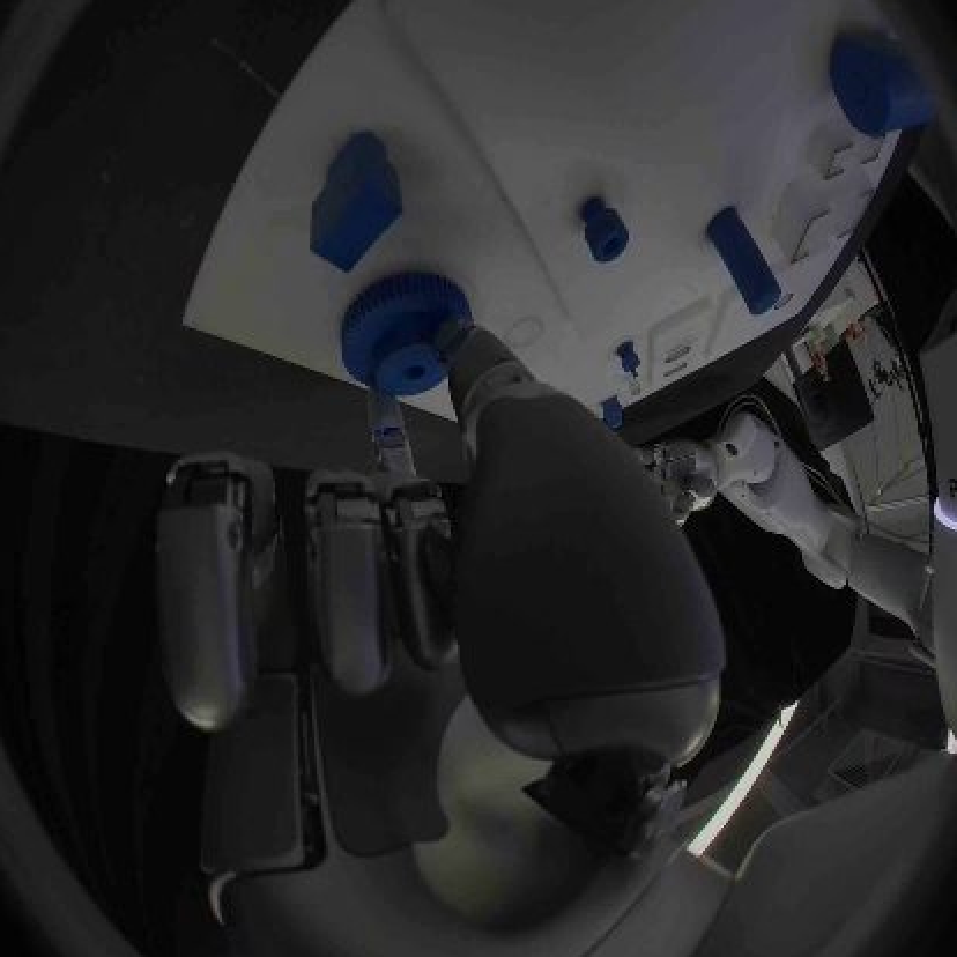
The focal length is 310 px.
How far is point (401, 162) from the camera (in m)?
0.078
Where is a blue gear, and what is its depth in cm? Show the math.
Location: (389, 327)
Edges: (376, 386), (428, 273)
Apparent size = sqrt((428 - 376)**2 + (386 - 273)**2) = 124 px
True size ~ 4.9 cm
Distance from the camera = focal length * true size / apparent size = 310 * 4.9 / 124 = 12.2 cm
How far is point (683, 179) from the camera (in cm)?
8.1
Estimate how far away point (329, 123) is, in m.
0.061
